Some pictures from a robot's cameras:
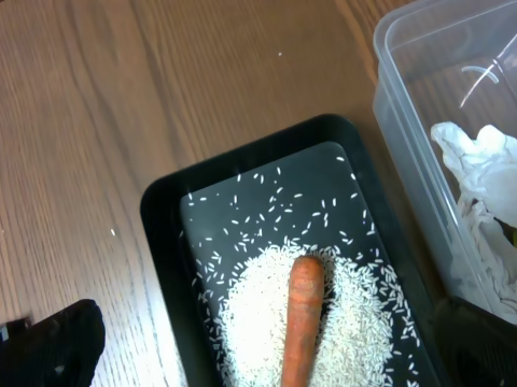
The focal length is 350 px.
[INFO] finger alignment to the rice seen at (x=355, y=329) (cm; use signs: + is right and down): +7.3, +14.9
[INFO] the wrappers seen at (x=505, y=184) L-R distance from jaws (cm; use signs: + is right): +17.6
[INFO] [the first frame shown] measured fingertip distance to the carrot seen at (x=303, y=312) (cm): 18.1
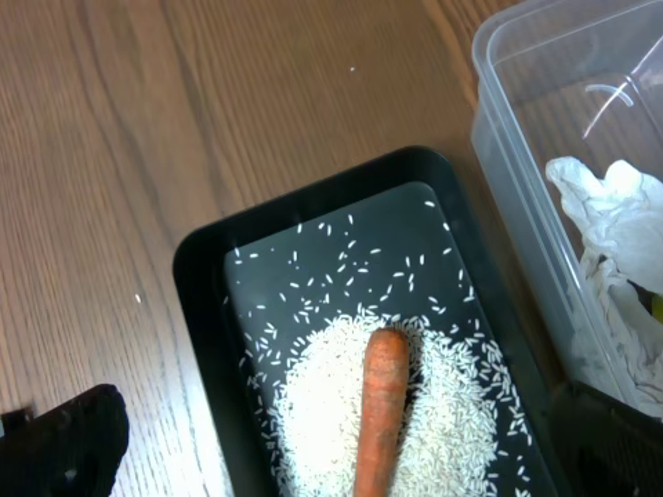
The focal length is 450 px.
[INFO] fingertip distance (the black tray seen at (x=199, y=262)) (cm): 22.9
